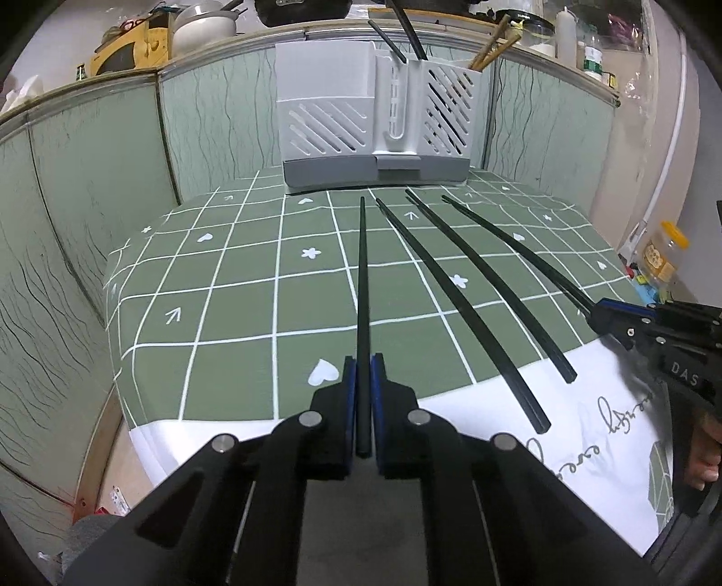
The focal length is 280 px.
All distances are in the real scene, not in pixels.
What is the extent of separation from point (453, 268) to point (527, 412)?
11.3 cm

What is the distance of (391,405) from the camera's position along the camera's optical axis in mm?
87

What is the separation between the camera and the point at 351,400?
90mm

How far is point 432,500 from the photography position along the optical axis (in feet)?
0.161

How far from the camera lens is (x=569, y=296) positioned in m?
0.175

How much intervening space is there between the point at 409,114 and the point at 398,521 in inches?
13.67

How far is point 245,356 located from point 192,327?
0.045 m

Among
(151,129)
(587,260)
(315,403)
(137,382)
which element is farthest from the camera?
(151,129)

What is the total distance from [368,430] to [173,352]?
4.66 inches

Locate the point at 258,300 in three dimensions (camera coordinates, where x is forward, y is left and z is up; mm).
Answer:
(165, 63, -1)

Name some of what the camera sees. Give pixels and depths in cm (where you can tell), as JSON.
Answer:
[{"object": "green panelled wall", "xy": [90, 189]}, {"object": "grey utensil holder", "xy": [374, 121], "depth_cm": 26.1}, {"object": "black chopstick", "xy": [362, 280], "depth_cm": 17.7}]

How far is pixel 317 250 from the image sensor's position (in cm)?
20.4

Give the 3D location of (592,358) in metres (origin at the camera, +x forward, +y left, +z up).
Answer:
(0.131, -0.151, -0.039)

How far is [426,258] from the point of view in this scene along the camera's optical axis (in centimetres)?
19.7

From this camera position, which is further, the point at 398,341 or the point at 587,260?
the point at 587,260

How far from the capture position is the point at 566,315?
16.0cm

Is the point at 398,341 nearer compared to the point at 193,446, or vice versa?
the point at 193,446

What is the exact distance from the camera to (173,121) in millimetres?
529
